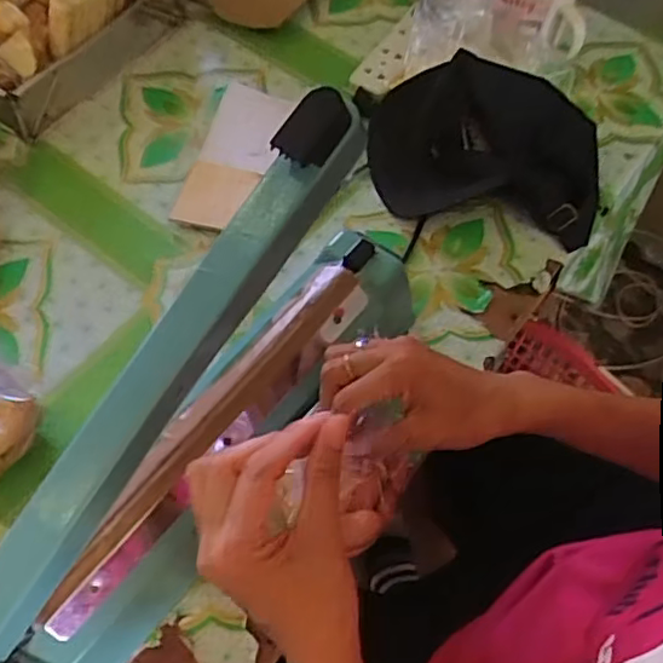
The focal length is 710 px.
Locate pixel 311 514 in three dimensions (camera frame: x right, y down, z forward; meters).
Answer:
(-0.010, 0.087, 0.339)

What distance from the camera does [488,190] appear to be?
2.032ft

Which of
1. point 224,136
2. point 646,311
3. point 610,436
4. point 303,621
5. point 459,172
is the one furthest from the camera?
point 646,311

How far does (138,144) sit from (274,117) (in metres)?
0.136

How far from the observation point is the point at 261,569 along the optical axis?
0.323 m

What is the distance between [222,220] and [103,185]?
12.7cm

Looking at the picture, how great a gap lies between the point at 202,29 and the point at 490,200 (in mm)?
362

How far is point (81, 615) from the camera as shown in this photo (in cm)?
42.2

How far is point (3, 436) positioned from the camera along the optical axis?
0.501 m

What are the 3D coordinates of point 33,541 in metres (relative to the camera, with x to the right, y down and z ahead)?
(-0.168, 0.118, 0.400)

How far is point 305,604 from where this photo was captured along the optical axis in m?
0.333

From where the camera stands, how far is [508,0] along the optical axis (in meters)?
0.660

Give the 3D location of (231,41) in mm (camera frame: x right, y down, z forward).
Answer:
(-104, -303, 743)

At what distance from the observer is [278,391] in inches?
20.54

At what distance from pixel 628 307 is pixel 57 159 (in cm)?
99.7

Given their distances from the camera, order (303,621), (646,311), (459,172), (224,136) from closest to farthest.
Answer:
(303,621)
(459,172)
(224,136)
(646,311)

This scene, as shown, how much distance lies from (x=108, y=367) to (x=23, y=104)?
265 mm

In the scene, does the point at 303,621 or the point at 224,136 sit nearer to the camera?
the point at 303,621

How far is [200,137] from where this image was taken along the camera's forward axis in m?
0.699

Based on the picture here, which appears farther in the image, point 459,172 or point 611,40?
point 611,40

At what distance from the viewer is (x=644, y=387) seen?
1.243m

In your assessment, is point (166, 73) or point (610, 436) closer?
point (610, 436)

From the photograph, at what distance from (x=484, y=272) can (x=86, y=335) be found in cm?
34.5
